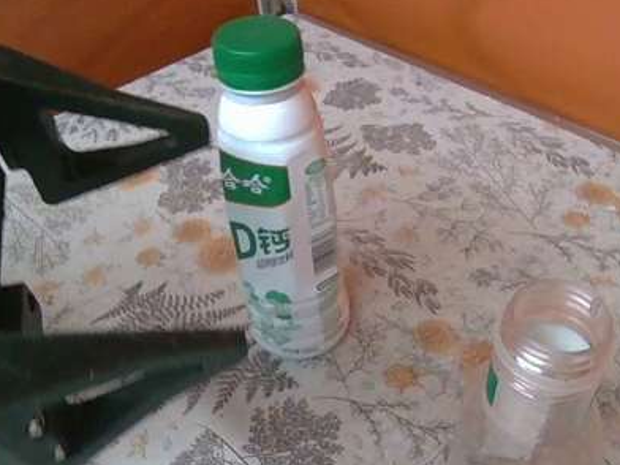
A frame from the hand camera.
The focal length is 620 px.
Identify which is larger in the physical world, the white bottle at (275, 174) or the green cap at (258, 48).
The white bottle.
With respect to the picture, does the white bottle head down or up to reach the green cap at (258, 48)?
Up.
